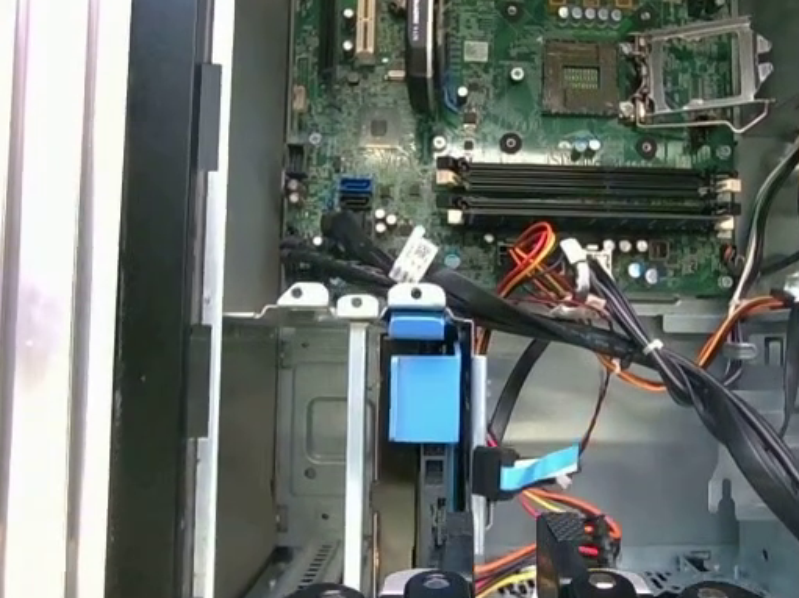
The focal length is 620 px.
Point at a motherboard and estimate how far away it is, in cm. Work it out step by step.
Location: (501, 77)
Opposite edges: (289, 93), (733, 112)
Span in pixels = √((733 − 289)² + (112 − 93)²) = 444 px
True span ≈ 23.6 cm
Distance from the camera = focal length × true span ÷ span in pixels = 620 × 23.6 ÷ 444 = 33.0 cm
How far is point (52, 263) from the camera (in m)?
0.340
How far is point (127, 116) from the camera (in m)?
0.171
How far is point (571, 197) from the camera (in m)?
0.331
